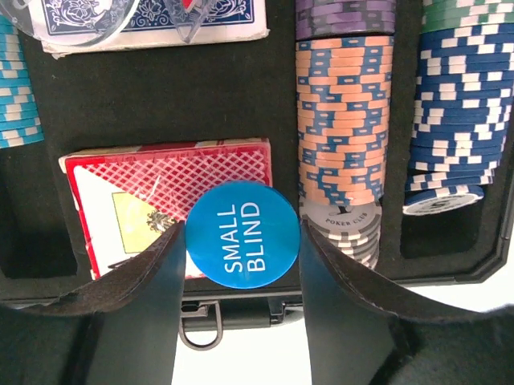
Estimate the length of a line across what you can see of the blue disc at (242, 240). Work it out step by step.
Actual size ~ 4.7 cm
Edges: (242, 181), (242, 288)
Apparent size = 288 - 181 = 107 px
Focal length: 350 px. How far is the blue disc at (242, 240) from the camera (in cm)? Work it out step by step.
Depth = focal length * actual size / apparent size = 350 * 4.7 / 107 = 15.4 cm
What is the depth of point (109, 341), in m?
0.063
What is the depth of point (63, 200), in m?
0.165
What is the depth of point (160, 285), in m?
0.098
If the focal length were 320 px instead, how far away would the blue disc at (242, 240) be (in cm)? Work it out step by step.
Depth = focal length * actual size / apparent size = 320 * 4.7 / 107 = 14.1 cm
